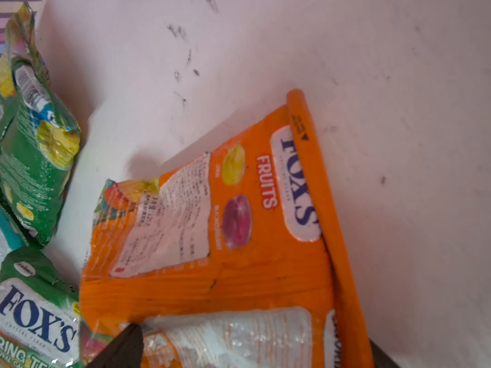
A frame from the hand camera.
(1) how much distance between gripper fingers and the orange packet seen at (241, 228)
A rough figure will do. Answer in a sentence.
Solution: The separation between the fingertips and the orange packet seen at (241, 228) measures 4 cm.
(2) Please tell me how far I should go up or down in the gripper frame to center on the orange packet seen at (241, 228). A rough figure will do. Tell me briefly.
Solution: You'd move 4 cm up.
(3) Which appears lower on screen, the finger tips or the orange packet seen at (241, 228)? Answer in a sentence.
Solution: In the image, the finger tips appear lower than the orange packet seen at (241, 228).
